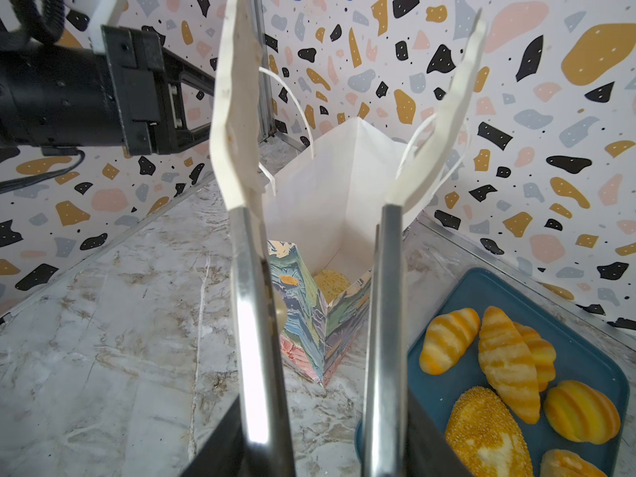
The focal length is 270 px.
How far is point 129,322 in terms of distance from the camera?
0.445m

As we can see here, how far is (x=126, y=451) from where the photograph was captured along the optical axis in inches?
13.93

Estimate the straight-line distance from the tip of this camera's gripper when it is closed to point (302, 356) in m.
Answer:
0.291

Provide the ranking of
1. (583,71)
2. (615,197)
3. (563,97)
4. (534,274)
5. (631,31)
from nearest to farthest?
(631,31) → (583,71) → (563,97) → (615,197) → (534,274)

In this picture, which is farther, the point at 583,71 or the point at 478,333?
the point at 478,333

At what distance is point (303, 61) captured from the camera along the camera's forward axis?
0.575 m

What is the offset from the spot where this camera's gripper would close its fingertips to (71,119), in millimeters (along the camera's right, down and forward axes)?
(-152, -118, 73)

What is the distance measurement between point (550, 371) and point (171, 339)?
1.867 feet

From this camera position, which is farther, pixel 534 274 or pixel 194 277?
pixel 534 274

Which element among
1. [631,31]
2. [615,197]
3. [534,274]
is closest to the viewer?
[631,31]

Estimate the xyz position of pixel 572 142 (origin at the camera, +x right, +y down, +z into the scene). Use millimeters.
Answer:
(364, -129, 371)

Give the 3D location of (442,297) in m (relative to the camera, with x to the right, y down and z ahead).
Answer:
(0.228, 0.101, 0.482)

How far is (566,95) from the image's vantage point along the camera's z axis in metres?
0.346

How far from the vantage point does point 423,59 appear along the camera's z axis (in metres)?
0.428

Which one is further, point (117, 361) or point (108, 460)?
point (117, 361)

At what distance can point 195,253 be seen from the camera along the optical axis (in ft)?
1.704

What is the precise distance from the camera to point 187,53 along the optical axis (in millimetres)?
527

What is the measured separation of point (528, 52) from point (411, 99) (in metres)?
0.173

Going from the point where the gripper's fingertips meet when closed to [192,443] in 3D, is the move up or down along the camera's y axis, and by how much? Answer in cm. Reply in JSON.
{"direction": "down", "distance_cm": 20.2}

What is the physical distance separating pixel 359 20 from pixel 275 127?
35.8cm

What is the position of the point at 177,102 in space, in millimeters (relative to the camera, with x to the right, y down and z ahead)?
(-103, -94, 200)

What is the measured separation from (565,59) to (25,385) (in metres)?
0.837

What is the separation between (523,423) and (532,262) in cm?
27.9

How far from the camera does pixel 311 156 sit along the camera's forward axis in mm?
285

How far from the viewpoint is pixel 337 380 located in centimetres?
40.4

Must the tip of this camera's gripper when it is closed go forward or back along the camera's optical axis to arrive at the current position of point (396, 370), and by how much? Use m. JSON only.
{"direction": "back", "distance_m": 0.031}

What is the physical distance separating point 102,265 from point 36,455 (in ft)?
0.858
